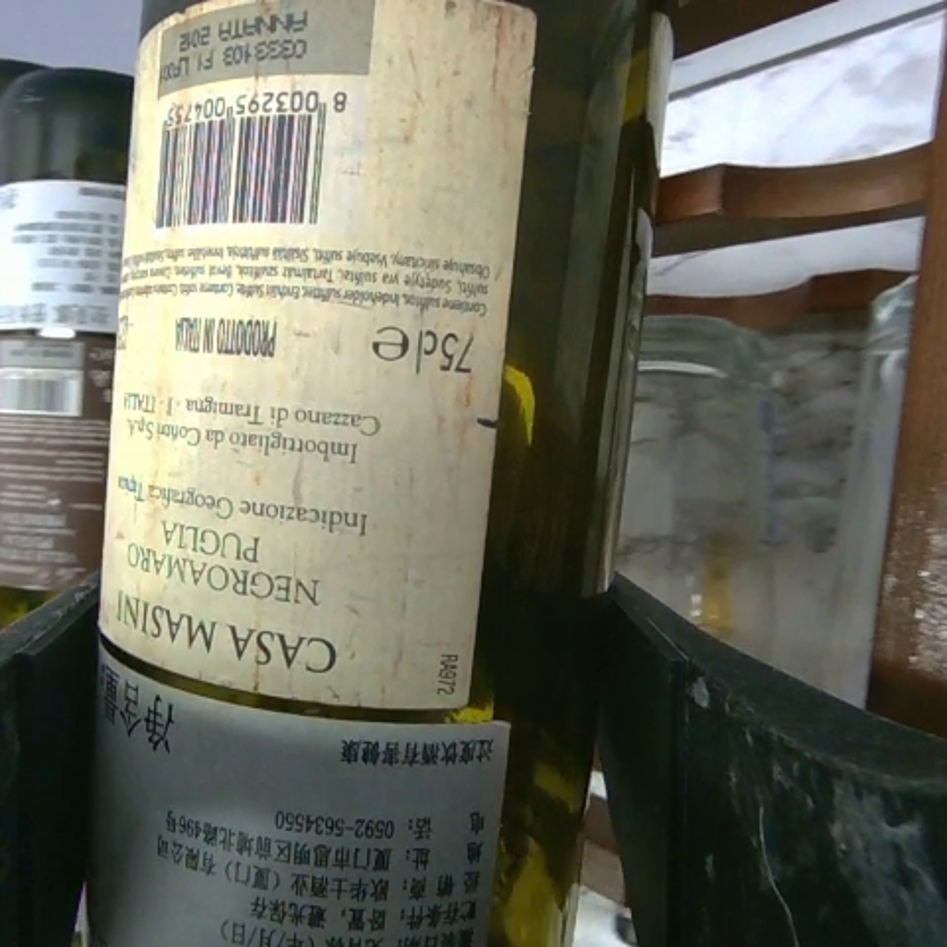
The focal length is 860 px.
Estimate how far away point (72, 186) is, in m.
0.258
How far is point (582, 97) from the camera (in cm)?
9.6
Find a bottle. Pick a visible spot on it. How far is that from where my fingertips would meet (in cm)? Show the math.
Where the fingertips would meet: at (360, 588), depth ≈ 14.9 cm
Bottle: at (395, 148), depth ≈ 9.0 cm
Forward = object depth - fingertip depth = 9.0 - 14.9 = -5.9 cm
Right of the fingertips ≈ 0.6 cm
Down from the fingertips ≈ -5.4 cm
Distance = √(forward² + right² + down²) = √((-5.9)² + 0.6² + (-5.4)²) = 8.0 cm
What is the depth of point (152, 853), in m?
0.102
